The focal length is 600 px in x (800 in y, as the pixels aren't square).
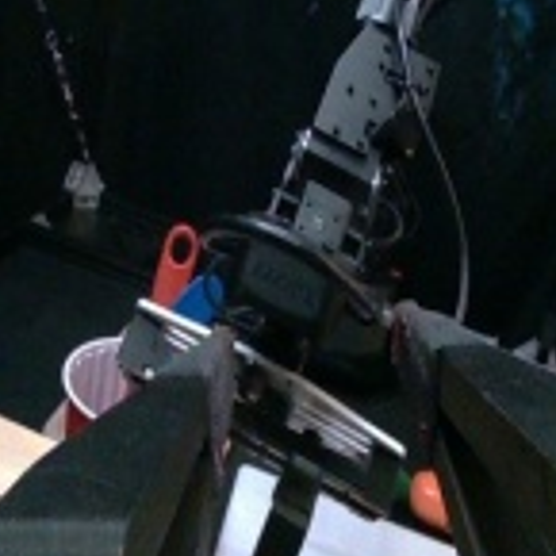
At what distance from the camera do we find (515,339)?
34.24 inches

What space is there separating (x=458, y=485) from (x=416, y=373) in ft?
0.081

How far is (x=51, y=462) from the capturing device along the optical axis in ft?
0.295

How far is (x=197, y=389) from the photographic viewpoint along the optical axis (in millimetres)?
118

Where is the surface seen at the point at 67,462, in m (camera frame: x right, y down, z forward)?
(-0.031, 0.020, 0.090)

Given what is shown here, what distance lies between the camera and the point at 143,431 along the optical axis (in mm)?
97

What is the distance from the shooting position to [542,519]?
83 millimetres

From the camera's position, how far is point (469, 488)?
117mm

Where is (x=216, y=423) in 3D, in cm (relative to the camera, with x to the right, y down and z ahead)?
(-1.4, 2.4, 13.7)

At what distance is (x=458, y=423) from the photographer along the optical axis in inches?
4.60

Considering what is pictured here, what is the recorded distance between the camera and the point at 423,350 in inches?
5.12

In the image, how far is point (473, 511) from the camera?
0.114m

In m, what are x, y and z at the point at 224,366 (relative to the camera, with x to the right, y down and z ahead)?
(-0.013, 0.016, 0.146)
